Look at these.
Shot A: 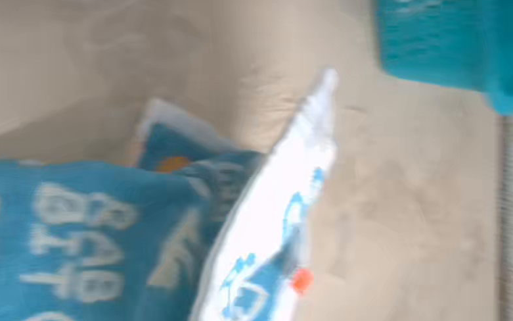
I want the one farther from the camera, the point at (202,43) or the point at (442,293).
point at (442,293)
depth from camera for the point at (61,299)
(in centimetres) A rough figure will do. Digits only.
22
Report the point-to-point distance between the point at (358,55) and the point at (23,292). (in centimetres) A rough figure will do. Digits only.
33
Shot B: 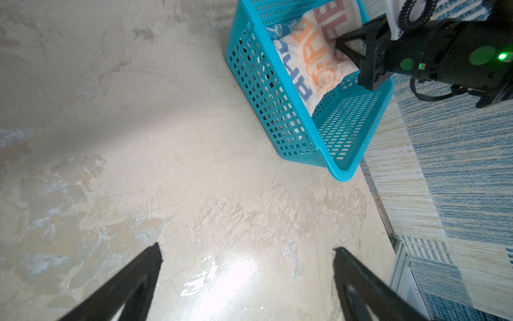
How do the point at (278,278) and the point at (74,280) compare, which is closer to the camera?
point at (74,280)
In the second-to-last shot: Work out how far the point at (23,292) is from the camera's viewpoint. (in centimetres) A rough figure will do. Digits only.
21
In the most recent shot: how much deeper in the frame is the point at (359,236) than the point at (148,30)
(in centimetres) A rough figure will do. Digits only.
18
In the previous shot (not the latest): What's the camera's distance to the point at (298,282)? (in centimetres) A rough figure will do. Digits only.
34
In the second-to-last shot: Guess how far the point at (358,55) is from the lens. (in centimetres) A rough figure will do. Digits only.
42
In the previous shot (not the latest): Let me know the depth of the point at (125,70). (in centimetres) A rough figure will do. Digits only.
26
